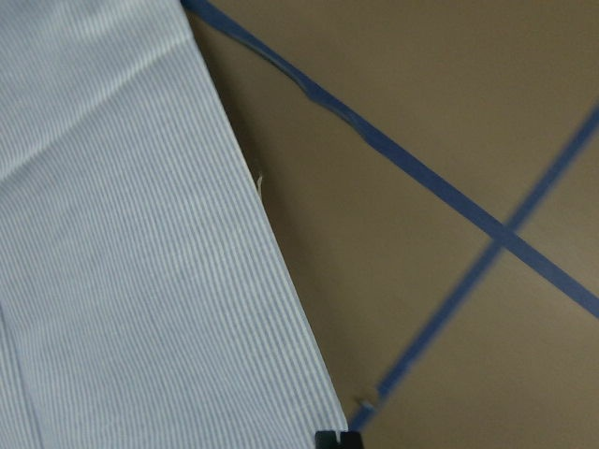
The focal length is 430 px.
<question>Give the depth of the surface at [410, 208] relative to the camera. Use m.</question>
<answer>around 0.254 meters</answer>
<question>Give the depth of the surface at [233, 224] relative to the camera. Use m.</question>
<answer>around 0.231 meters</answer>
<question>How do the surface at [293, 297] and the surface at [551, 427] compare, which is closer to the camera?</question>
<answer>the surface at [293, 297]</answer>
<question>Distance between the surface at [54, 213] and the surface at [410, 208] please
Use m.</question>
<answer>around 0.200 meters</answer>
<question>camera to the surface at [424, 41] distance pls
Use m.</question>
<answer>around 0.240 meters</answer>
